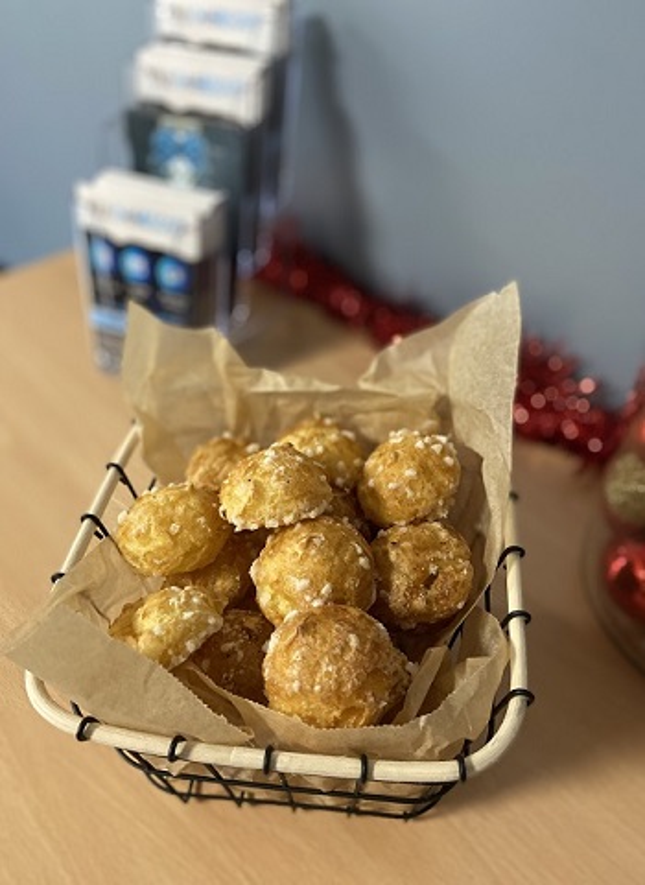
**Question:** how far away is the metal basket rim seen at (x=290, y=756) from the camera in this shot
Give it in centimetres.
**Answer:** Roughly 50.3 centimetres from the viewpoint.

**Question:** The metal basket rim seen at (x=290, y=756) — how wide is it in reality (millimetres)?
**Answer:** Somewhere near 171 millimetres.

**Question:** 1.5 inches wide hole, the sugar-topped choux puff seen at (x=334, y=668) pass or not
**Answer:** no

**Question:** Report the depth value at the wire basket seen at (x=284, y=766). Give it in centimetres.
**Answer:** Roughly 50.2 centimetres from the viewpoint.

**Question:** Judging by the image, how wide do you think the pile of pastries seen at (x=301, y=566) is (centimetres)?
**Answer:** Something like 13.8 centimetres.

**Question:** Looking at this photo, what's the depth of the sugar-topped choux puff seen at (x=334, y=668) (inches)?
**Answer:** The depth is 20.4 inches.

